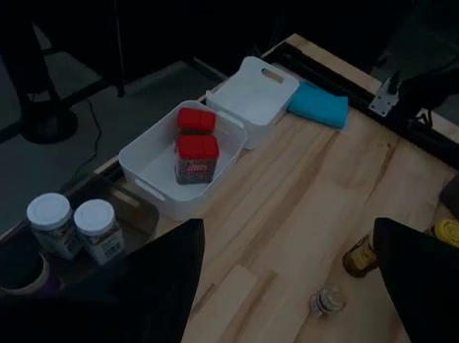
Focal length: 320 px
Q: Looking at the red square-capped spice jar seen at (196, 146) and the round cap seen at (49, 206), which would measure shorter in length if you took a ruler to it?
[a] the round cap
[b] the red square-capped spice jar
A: [a]
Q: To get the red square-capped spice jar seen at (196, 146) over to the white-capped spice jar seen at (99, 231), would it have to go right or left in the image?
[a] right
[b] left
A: [b]
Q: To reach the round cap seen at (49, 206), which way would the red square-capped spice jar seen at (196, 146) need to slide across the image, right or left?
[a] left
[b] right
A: [a]
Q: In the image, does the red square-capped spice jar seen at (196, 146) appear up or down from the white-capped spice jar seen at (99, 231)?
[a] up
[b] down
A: [a]
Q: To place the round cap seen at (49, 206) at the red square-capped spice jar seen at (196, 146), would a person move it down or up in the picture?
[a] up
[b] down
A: [a]
